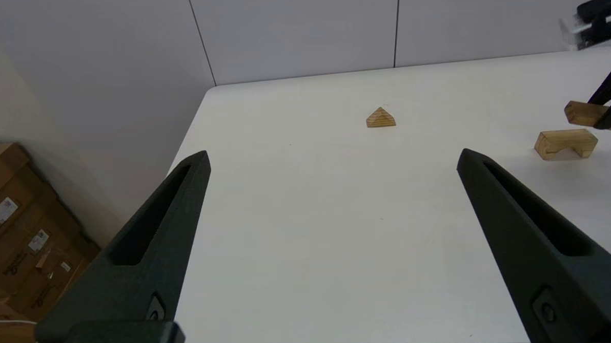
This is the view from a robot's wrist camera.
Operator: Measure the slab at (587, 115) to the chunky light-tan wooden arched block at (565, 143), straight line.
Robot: The distance of the slab at (587, 115) from the chunky light-tan wooden arched block at (565, 143) is about 5.9 centimetres.
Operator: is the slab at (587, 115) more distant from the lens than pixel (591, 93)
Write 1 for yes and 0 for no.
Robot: 0
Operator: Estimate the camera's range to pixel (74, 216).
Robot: Pixel (74, 216) is at a depth of 110.7 centimetres.
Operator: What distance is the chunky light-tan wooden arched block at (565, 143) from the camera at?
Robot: Along the camera's viewing axis, the chunky light-tan wooden arched block at (565, 143) is 42.4 centimetres out.
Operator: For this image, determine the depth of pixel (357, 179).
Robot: The estimated depth of pixel (357, 179) from the camera is 46.0 centimetres.
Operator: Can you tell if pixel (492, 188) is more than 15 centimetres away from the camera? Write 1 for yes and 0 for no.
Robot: 0
